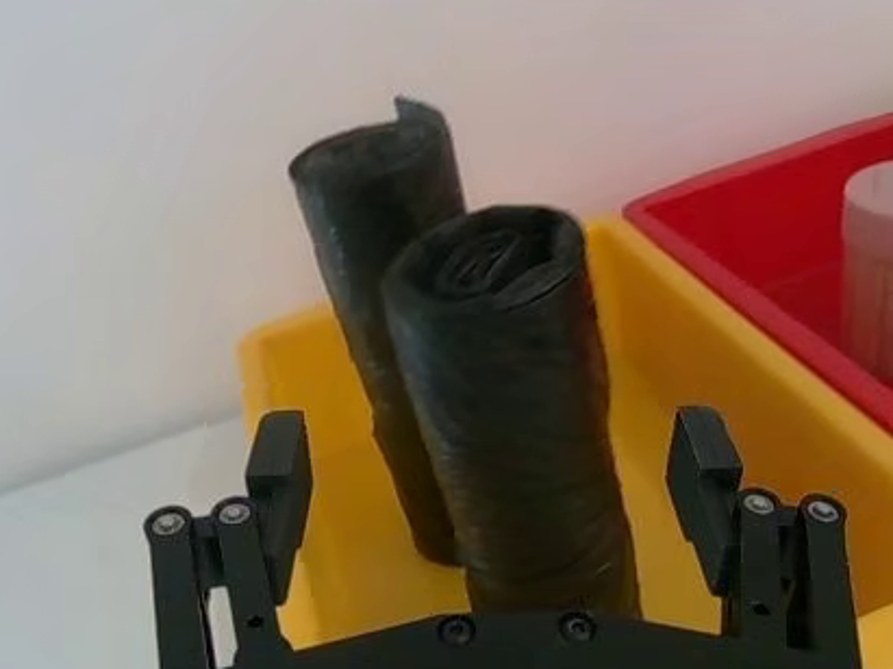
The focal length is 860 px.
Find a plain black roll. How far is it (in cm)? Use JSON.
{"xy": [492, 305], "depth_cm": 16.9}
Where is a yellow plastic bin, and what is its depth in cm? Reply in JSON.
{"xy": [791, 418], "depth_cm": 27.6}
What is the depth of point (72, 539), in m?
0.392
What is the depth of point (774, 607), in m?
0.135
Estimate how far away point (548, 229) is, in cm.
18.8
